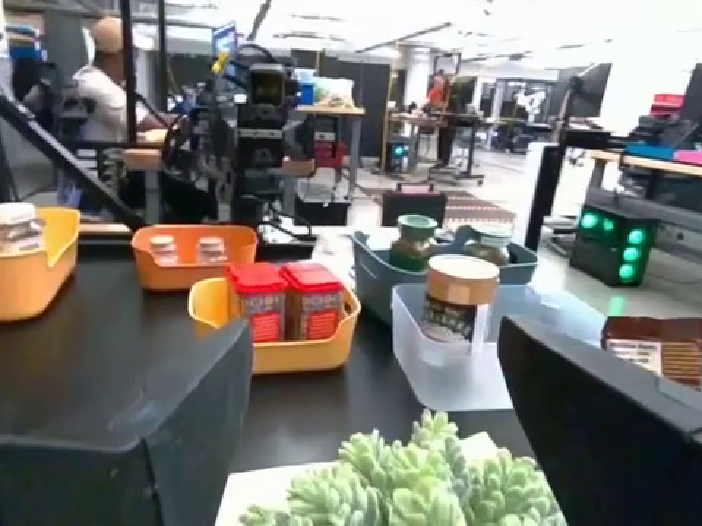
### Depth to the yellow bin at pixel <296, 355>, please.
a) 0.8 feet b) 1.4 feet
b)

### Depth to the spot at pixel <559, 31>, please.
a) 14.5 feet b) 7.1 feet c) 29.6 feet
a)

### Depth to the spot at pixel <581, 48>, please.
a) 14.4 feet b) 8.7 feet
a)

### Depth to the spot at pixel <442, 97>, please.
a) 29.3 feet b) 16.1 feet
b)

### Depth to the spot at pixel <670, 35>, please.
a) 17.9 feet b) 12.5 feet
b)

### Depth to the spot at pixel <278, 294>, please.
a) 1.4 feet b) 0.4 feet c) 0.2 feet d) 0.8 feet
a)

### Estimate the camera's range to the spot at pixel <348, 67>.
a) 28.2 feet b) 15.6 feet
b)

